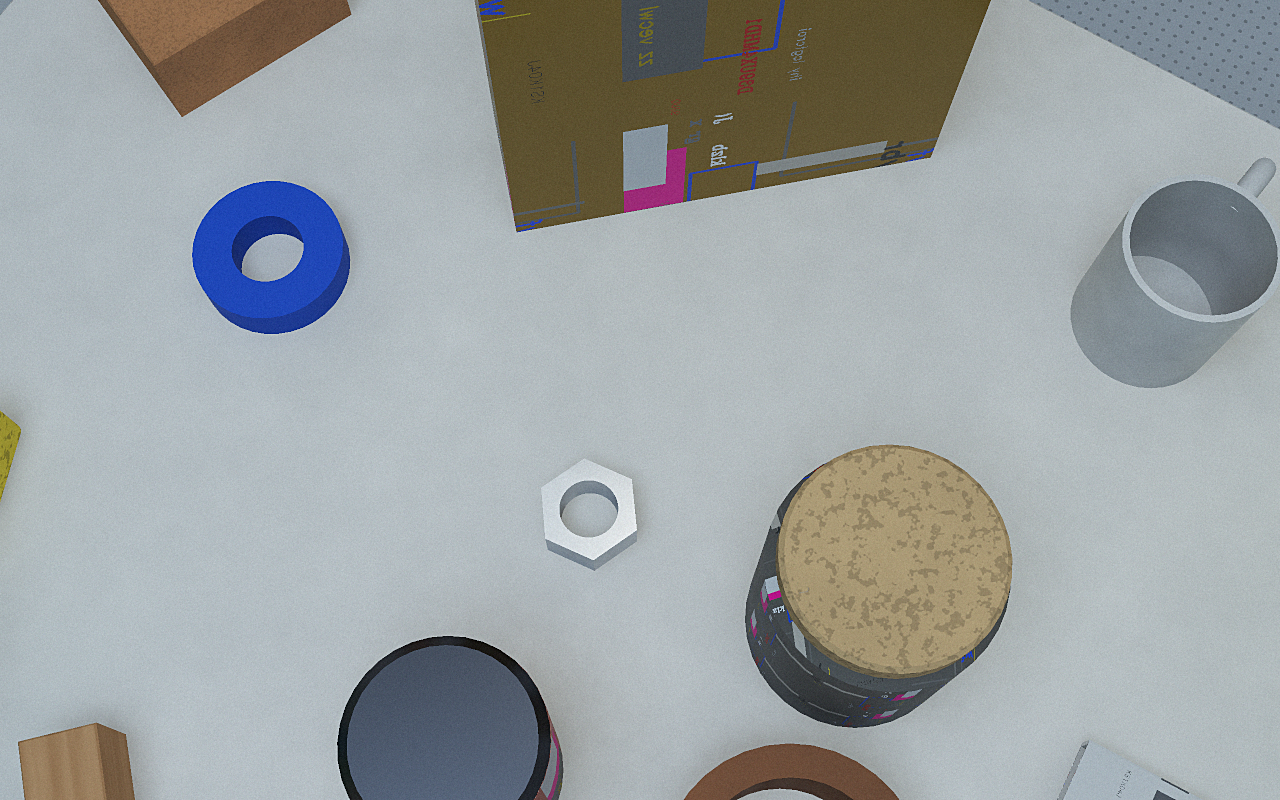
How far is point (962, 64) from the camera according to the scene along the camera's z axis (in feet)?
2.145

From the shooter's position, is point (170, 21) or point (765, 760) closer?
point (765, 760)

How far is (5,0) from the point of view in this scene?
1571mm

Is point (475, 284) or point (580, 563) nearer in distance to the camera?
point (580, 563)

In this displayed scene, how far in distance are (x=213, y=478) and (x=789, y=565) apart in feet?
0.908

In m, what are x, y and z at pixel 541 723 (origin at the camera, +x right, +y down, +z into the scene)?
(-0.034, 0.112, 0.541)

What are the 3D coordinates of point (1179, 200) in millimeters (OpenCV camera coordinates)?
(228, -84, 660)

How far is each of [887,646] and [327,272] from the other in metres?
0.308

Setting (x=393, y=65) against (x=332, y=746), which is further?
(x=393, y=65)

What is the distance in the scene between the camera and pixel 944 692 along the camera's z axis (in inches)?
25.70

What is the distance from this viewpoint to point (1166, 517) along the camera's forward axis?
2.223 ft

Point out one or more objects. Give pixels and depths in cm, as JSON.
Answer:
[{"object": "mug", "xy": [1189, 267], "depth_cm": 70.6}, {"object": "jar", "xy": [877, 585], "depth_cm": 54.0}]

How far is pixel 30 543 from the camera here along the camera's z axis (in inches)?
26.45

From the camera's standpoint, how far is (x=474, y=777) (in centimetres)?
53.3

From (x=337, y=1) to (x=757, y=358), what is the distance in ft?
0.863

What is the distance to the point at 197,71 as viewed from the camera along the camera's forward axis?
71.7cm

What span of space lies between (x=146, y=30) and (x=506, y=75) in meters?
0.207

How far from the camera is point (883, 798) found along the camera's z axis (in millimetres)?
592
